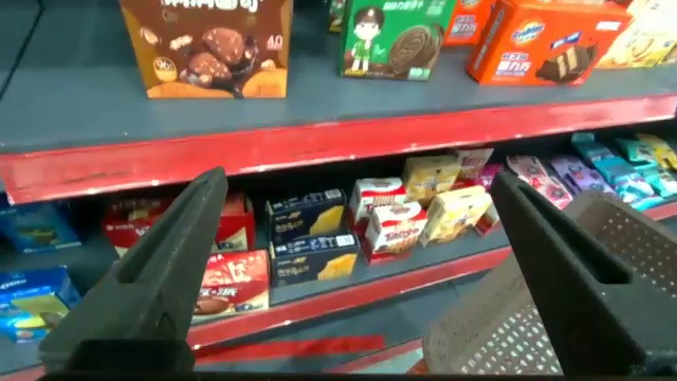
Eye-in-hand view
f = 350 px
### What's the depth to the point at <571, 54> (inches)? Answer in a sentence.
Looking through the camera, the point at <571, 54> is about 17.2 inches away.

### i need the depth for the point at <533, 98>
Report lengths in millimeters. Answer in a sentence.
The point at <533, 98> lies at roughly 437 millimeters from the camera.

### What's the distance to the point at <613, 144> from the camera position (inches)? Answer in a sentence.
Relative to the camera, the point at <613, 144> sits at a depth of 41.2 inches.

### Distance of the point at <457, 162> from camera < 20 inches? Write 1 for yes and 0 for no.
0

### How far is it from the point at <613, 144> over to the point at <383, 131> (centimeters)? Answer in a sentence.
The real-world distance between the point at <613, 144> and the point at <383, 131> is approximately 103.0 centimeters.

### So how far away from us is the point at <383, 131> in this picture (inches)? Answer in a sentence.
Seen from the camera, the point at <383, 131> lies at a depth of 14.8 inches.

